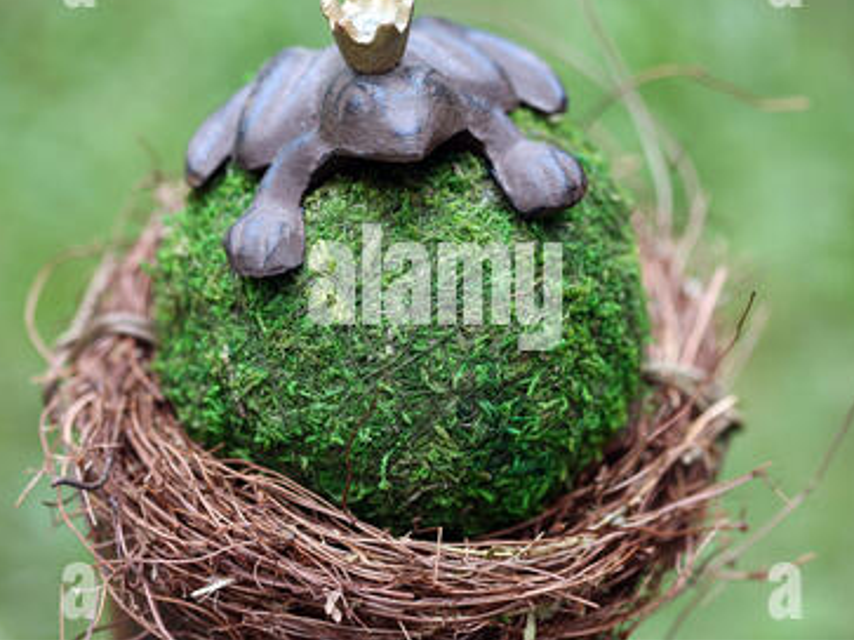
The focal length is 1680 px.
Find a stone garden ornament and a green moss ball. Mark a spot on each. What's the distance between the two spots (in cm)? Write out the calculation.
Stone garden ornament: pixel (379, 118), depth ≈ 38.7 cm
Green moss ball: pixel (412, 375), depth ≈ 39.1 cm
Gap across the image ≈ 6.0 cm
Depth gap = 39.1 − 38.7 = 0.4 cm
Distance = √(gap across the image² + depth gap²) = √(6.0² + 0.4²) = 6.0 cm
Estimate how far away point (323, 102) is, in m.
0.401
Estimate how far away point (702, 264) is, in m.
0.517
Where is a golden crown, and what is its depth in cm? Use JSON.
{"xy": [370, 24], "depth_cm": 38.9}
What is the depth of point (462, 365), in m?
0.392
